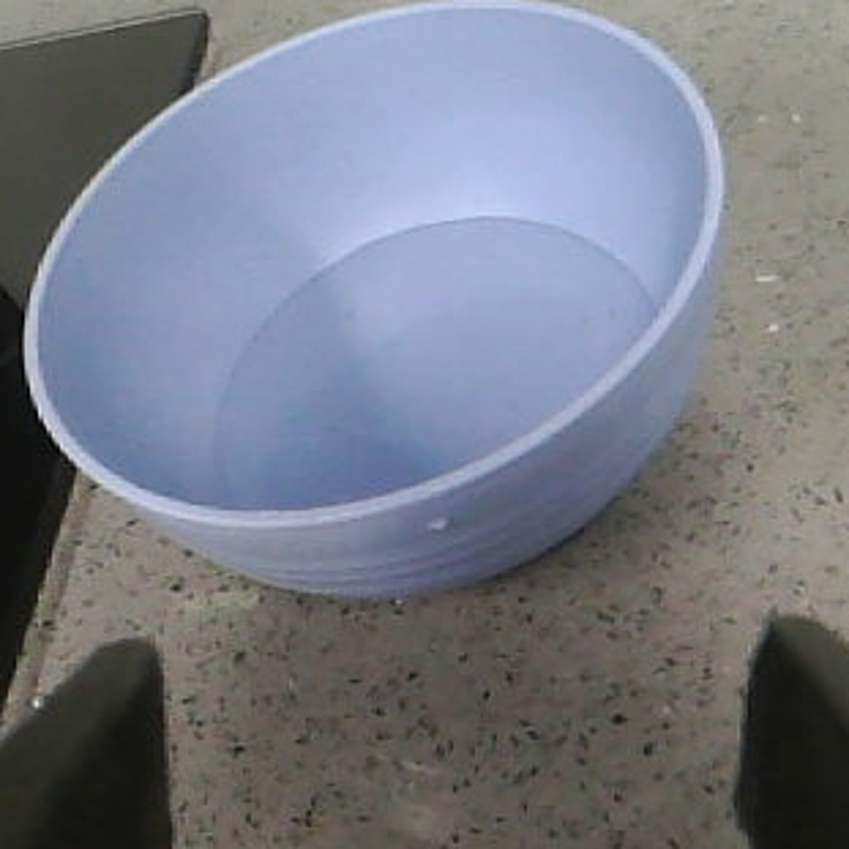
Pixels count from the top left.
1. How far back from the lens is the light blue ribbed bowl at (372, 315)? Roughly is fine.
Maybe 14 in.
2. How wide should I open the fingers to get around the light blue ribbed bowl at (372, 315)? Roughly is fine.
Looks like 6 in.
